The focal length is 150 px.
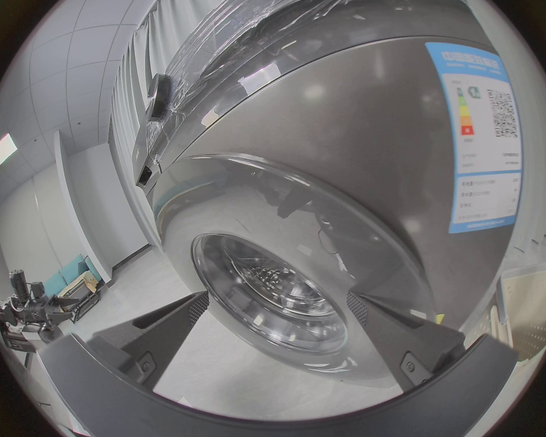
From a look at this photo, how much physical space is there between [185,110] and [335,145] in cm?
13.4

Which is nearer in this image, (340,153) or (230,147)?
(340,153)

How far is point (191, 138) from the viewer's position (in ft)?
0.406

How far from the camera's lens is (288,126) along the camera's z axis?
8.4 centimetres

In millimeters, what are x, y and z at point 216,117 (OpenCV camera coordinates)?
(-45, -80, 102)

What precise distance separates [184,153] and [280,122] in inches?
4.38

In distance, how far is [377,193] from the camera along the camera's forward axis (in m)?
0.076

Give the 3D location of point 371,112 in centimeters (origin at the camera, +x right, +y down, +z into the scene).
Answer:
(5.1, -5.5, 5.9)

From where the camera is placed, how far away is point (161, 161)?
0.166 m

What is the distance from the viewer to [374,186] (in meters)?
0.076

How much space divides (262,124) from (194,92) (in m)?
0.073

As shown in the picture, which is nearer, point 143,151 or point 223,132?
point 223,132

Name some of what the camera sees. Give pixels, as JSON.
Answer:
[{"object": "door", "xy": [270, 290]}]

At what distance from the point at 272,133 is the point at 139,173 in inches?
11.34

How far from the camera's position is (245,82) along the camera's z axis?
79mm

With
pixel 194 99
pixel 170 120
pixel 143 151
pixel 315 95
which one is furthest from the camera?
pixel 143 151

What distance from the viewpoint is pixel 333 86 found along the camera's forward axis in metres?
0.061

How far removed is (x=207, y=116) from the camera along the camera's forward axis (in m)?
0.105
